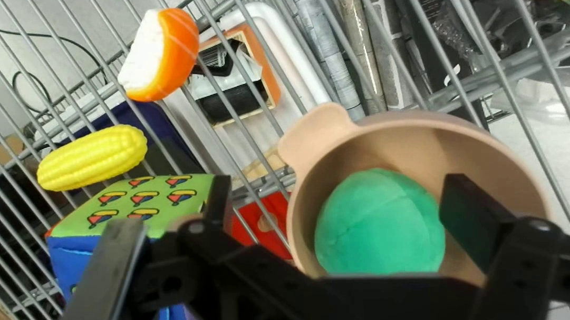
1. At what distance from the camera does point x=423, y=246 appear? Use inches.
7.0 in.
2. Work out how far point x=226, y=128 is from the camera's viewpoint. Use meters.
Roughly 0.688 m.
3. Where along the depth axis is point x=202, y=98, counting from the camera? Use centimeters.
It's 60.4 cm away.
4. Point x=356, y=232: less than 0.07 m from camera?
Nope.
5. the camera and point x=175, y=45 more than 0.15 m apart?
Yep.
